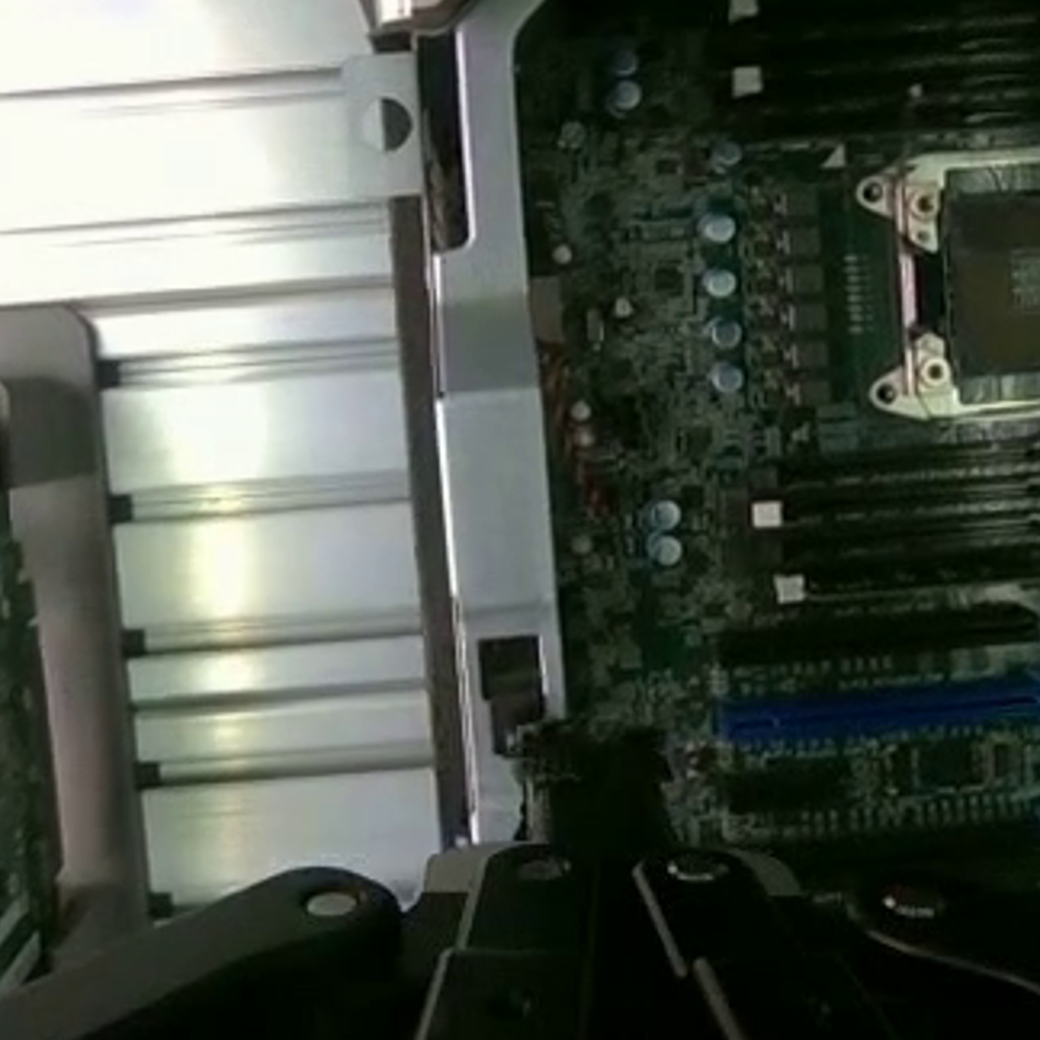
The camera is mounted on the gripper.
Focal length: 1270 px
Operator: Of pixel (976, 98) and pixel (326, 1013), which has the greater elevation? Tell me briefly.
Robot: The one that's higher is pixel (326, 1013).
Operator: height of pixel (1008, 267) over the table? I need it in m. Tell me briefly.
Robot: Relative to the table, the height of pixel (1008, 267) is 0.020 metres.
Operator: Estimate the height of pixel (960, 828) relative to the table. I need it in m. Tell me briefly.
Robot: Pixel (960, 828) is 0.016 metres above the table.
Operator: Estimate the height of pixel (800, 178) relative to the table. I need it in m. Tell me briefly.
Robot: Pixel (800, 178) is 0.019 metres above the table.
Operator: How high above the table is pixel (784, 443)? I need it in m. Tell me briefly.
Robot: Measured up from the table, pixel (784, 443) is at 0.018 metres.
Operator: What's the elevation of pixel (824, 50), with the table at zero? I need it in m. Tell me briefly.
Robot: Measured up from the table, pixel (824, 50) is at 0.023 metres.
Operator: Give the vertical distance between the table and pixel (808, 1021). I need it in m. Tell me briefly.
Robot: Pixel (808, 1021) is 0.286 metres above the table.
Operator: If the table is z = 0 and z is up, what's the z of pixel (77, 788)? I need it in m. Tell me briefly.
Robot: Pixel (77, 788) is 0.000 metres above the table.
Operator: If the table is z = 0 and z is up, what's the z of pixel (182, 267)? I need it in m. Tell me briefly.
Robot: Measured up from the table, pixel (182, 267) is at 0.000 metres.
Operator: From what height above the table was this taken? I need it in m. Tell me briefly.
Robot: The camera is 0.369 metres above the table.
